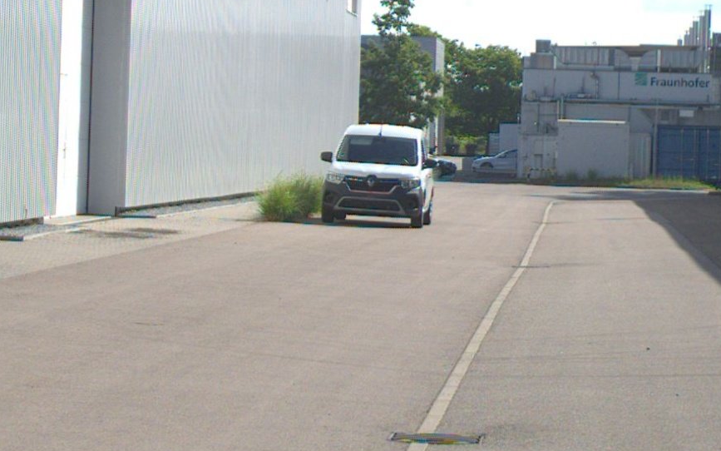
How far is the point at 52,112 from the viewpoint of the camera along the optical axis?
3899 cm

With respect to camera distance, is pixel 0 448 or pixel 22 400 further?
pixel 22 400

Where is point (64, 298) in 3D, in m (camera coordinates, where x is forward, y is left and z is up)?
(24.48, 2.55, -0.62)

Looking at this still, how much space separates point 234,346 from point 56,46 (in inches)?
746

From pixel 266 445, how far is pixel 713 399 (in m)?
3.73

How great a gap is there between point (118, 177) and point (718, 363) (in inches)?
1120

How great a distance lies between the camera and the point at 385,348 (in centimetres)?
2135

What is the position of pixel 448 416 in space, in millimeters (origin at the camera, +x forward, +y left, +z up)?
(16749, -519, -1111)

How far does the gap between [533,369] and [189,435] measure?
212 inches

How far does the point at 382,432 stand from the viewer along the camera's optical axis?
15767 millimetres

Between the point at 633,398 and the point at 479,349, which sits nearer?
the point at 633,398

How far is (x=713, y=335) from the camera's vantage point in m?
23.0

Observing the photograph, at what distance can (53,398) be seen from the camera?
16258 mm

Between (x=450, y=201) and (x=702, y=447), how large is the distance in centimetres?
3614

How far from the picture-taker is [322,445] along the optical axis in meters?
14.9

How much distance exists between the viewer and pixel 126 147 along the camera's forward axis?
4781cm

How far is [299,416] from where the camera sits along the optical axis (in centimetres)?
1630

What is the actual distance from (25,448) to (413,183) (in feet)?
120

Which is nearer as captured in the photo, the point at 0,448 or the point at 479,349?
the point at 0,448

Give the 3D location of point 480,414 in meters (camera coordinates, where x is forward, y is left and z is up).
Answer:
(16.90, -0.71, -1.11)

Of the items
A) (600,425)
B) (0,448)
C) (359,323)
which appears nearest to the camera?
(0,448)

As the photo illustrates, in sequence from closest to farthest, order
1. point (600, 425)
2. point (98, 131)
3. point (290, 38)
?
point (600, 425) → point (98, 131) → point (290, 38)

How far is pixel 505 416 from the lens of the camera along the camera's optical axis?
16767mm
